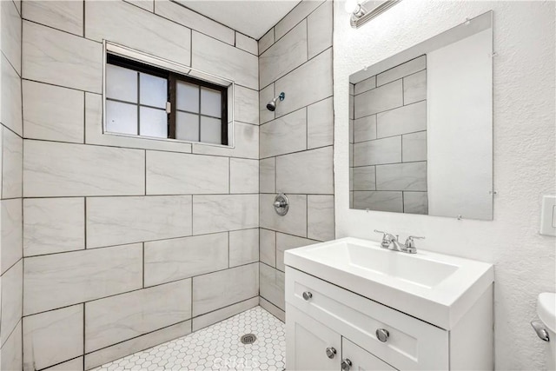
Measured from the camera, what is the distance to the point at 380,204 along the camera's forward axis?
1.30 m

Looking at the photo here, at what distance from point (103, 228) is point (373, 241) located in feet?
5.16

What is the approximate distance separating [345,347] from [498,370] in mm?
605

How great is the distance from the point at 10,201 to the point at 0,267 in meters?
0.31

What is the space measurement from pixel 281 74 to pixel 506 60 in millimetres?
1354

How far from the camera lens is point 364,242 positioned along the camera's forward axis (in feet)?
4.25

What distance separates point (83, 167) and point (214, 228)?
90cm

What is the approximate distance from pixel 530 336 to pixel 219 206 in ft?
5.77

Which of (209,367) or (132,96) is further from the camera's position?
(132,96)

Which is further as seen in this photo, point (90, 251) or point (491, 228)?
point (90, 251)

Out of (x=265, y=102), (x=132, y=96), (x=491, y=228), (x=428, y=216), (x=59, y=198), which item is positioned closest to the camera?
(x=491, y=228)

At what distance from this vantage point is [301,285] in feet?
3.55

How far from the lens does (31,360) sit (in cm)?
127

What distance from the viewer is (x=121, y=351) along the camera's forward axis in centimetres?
151

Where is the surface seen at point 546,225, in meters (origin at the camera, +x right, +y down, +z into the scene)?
(0.90, 0.13, 0.81)

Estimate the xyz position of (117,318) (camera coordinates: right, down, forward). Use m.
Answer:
(-0.99, 0.82, 1.50)

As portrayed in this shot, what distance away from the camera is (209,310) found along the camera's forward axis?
1.86 meters

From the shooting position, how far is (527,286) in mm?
855

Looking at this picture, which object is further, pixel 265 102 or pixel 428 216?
pixel 265 102

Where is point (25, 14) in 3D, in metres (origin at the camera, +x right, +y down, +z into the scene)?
(-1.32, -0.90, 1.27)

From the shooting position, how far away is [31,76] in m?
1.28

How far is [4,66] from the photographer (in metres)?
1.05

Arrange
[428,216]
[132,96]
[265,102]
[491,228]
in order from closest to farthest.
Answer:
[491,228] < [428,216] < [132,96] < [265,102]
